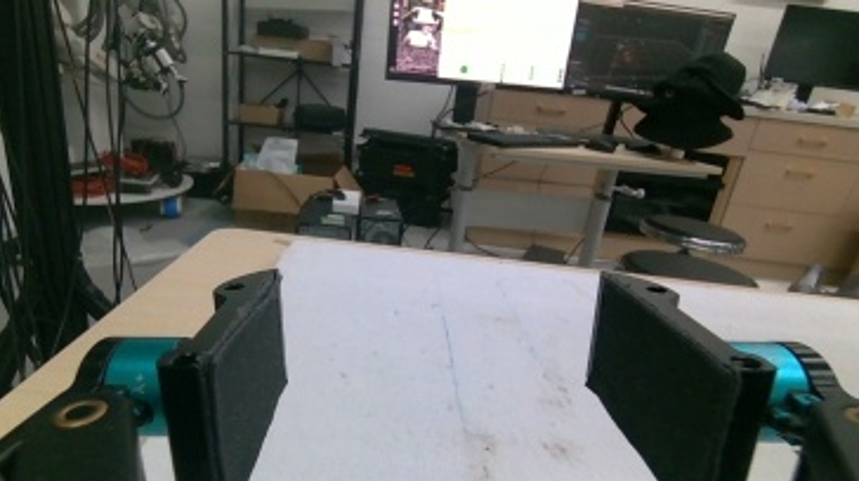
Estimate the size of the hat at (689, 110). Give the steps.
Physical size ~ 24.4 cm
Edge pixels: (687, 148), (692, 63)
Size in the image = sqrt((692 - 687)**2 + (148 - 63)**2) = 85 px
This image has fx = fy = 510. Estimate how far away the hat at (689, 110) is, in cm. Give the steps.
Distance = focal length * physical size / size in the image = 510 * 24.4 / 85 = 146.4 cm
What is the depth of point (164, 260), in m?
2.073
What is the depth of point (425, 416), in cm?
24.2
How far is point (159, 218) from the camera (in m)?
2.582
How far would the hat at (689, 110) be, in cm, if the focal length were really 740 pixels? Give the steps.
Distance = focal length * physical size / size in the image = 740 * 24.4 / 85 = 212.4 cm
